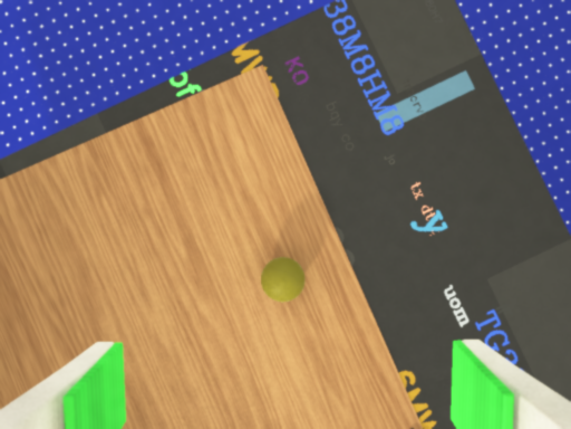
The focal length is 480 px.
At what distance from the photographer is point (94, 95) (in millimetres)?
1358

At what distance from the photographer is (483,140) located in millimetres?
457

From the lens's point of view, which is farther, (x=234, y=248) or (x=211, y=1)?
(x=211, y=1)

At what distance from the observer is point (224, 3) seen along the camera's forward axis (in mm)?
1363

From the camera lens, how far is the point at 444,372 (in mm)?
452

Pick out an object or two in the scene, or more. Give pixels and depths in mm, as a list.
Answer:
- ball (282,279): 414 mm

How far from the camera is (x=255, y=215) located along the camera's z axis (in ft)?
1.493

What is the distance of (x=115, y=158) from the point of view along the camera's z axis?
1.500 feet

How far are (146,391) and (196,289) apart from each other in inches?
4.14

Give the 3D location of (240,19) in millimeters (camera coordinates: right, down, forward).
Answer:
(-127, -547, 1362)

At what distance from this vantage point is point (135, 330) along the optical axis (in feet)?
1.486

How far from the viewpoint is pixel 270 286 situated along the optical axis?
0.417m

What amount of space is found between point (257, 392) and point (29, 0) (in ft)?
4.537

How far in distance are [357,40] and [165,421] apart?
1.313 feet

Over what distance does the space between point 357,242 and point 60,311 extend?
0.285 meters

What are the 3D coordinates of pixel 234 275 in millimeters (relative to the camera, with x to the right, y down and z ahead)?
(-48, 57, 454)

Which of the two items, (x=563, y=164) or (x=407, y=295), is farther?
(x=563, y=164)
